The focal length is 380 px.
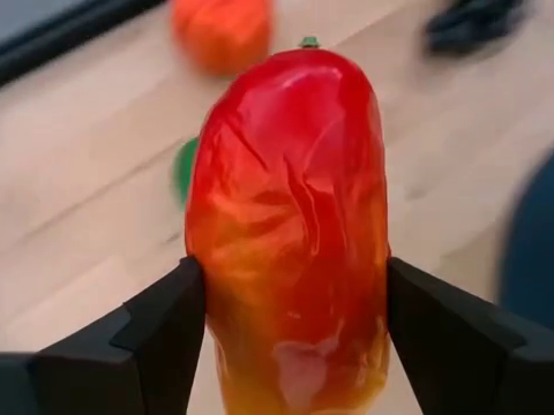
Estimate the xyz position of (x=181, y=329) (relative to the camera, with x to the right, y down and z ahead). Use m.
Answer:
(-0.020, 0.026, 0.078)

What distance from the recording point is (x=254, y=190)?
0.087m

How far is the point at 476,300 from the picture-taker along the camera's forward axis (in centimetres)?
7.7

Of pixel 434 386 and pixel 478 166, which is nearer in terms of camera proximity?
pixel 434 386

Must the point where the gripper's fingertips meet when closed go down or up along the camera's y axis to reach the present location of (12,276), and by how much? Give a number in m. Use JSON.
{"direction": "down", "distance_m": 0.025}

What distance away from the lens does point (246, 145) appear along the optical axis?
8.8cm

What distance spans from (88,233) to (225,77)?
0.156 m

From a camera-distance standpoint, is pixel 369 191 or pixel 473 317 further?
pixel 369 191

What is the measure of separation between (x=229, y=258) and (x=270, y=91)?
0.041 m

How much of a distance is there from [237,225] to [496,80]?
0.326 metres

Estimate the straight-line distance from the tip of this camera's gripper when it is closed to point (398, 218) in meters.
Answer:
0.190

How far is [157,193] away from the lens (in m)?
0.263

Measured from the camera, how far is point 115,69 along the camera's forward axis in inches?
11.23

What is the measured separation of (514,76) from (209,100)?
25.9 centimetres

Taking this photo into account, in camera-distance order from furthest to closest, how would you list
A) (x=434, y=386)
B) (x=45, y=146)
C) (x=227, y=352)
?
(x=45, y=146) > (x=227, y=352) > (x=434, y=386)

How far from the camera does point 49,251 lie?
24.4 centimetres

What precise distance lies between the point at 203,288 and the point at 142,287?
6.73 inches

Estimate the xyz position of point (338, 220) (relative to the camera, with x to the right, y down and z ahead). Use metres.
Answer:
(0.014, 0.003, 0.087)

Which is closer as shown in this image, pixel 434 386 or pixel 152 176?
pixel 434 386

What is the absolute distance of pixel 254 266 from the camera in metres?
0.089

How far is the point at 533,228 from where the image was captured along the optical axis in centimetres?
28.7

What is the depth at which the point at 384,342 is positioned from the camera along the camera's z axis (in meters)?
0.100

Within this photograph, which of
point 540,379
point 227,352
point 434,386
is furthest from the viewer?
point 227,352

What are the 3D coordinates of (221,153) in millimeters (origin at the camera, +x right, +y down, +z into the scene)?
(-14, -13, 90)

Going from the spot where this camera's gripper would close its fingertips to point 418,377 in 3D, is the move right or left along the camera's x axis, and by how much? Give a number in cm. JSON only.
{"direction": "right", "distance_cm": 2.7}

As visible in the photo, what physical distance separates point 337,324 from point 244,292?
0.024 metres

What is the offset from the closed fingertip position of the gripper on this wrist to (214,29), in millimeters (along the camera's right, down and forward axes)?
(-47, -140, 140)
